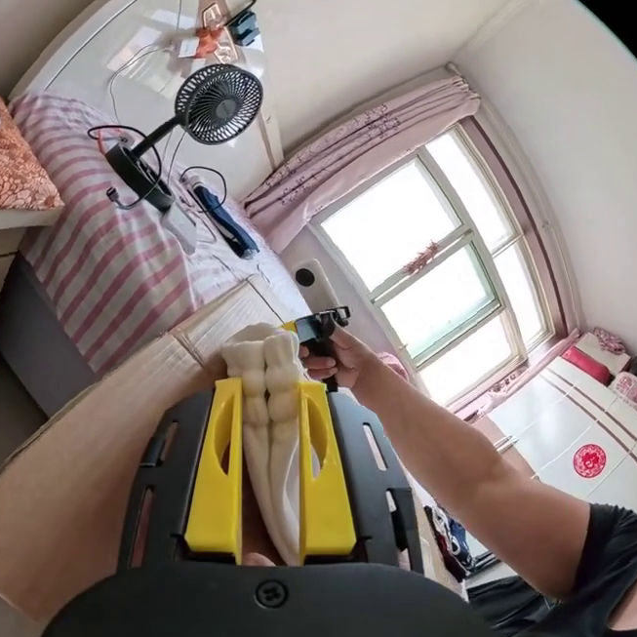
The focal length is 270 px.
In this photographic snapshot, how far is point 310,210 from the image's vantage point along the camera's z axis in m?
3.429

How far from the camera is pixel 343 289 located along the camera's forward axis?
3823mm

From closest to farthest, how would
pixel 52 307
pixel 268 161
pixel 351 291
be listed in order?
pixel 52 307, pixel 268 161, pixel 351 291

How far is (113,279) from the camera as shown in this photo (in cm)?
51.9

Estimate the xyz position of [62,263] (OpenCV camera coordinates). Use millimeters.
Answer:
(-604, -177, 484)

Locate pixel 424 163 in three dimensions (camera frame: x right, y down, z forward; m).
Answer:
(1.602, -2.294, 3.683)

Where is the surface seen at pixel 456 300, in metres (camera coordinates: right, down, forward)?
(2.234, -0.360, 4.304)

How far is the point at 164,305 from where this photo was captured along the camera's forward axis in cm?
56.7

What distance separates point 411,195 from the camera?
394.7 cm

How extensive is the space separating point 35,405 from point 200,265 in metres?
0.800

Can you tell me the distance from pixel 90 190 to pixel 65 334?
0.390 m

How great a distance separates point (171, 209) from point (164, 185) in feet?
0.458

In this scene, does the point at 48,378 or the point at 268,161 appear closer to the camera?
the point at 48,378

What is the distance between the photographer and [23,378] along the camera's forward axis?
0.564 meters

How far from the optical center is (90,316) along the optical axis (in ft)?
1.735

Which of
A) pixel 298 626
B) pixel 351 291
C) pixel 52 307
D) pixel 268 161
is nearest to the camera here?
pixel 298 626

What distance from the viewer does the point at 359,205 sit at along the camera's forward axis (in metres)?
3.951

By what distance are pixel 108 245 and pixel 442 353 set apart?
4685 mm

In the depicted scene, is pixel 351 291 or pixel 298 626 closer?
pixel 298 626

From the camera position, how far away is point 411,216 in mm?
4014

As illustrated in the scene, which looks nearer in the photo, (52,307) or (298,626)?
(298,626)

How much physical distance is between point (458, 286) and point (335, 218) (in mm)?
2180

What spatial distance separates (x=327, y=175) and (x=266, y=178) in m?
0.740
